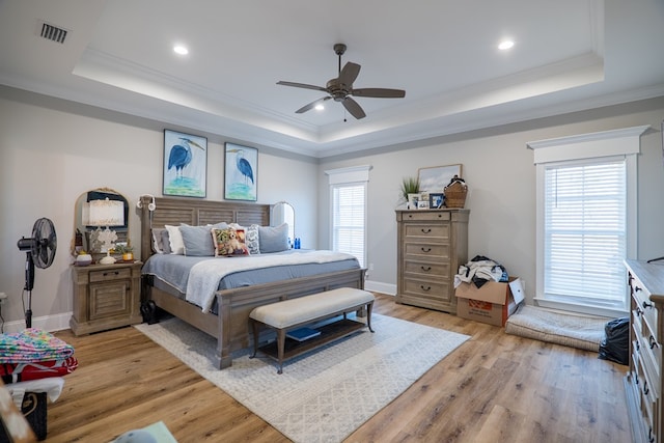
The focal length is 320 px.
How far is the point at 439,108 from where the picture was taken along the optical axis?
432cm

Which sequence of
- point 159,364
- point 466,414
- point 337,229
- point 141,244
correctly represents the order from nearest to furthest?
1. point 466,414
2. point 159,364
3. point 141,244
4. point 337,229

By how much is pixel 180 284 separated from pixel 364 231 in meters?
3.37

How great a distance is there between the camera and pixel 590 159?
3.65 m

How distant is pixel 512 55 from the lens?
3.27 meters

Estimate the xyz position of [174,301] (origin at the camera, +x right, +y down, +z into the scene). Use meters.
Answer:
(-1.66, 0.84, 3.33)

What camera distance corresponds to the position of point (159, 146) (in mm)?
4297

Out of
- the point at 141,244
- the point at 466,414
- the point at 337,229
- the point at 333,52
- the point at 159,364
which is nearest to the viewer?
the point at 466,414

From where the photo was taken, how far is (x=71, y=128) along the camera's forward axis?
11.8 feet

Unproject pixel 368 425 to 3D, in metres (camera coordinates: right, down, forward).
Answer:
(0.23, 1.25, 1.93)

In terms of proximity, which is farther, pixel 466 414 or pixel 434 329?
pixel 434 329

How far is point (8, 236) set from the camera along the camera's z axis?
322cm

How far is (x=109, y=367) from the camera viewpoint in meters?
2.63

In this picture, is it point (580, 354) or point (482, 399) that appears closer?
point (482, 399)

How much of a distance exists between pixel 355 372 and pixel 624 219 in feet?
11.1

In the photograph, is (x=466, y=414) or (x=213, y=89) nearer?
(x=466, y=414)

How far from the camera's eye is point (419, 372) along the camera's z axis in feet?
8.46

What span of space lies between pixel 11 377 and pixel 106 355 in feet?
4.41

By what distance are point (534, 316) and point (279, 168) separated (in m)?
4.48

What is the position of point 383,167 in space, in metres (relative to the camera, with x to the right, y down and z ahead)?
(0.90, -0.95, 5.52)

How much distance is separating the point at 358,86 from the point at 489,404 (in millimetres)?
3582

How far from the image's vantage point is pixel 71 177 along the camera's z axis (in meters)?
3.59

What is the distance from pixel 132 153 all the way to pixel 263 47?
2.26 meters
